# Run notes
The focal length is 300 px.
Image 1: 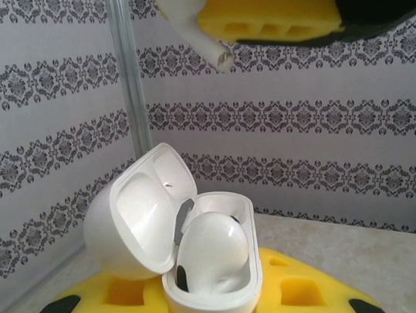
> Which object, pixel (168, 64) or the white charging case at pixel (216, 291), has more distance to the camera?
pixel (168, 64)
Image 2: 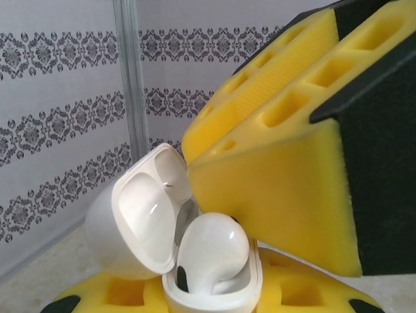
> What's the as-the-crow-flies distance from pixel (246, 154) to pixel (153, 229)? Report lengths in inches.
about 1.0 inches
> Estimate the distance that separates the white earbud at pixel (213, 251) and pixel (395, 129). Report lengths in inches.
about 1.6 inches
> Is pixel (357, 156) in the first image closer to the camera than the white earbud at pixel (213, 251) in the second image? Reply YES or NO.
NO
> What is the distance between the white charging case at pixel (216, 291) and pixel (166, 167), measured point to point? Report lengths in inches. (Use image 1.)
about 1.7 inches
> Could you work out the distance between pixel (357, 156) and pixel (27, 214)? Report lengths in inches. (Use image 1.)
about 25.4 inches
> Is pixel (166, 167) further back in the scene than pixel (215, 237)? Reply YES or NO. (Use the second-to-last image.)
YES
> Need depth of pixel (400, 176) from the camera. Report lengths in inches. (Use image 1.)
about 23.6 inches
